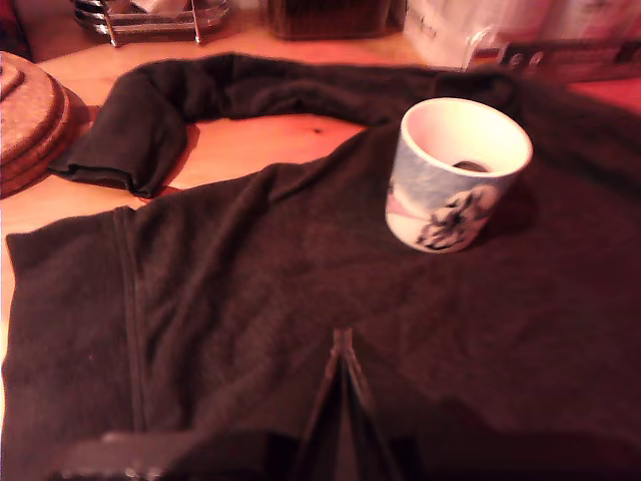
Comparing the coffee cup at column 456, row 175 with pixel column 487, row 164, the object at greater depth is pixel column 487, row 164.
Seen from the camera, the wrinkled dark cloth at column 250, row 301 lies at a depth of 0.281 metres.
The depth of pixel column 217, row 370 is 0.251 metres.
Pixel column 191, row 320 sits 0.267 metres from the camera.
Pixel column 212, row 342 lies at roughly 0.261 metres from the camera.
